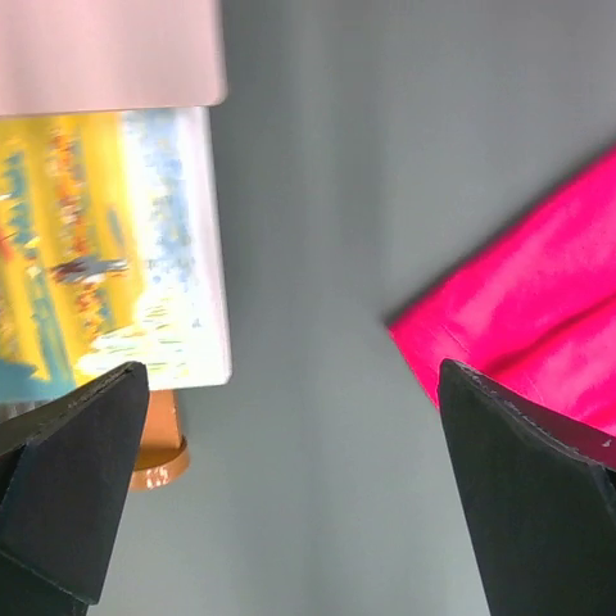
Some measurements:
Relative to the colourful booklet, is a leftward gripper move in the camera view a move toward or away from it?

toward

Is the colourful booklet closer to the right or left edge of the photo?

left

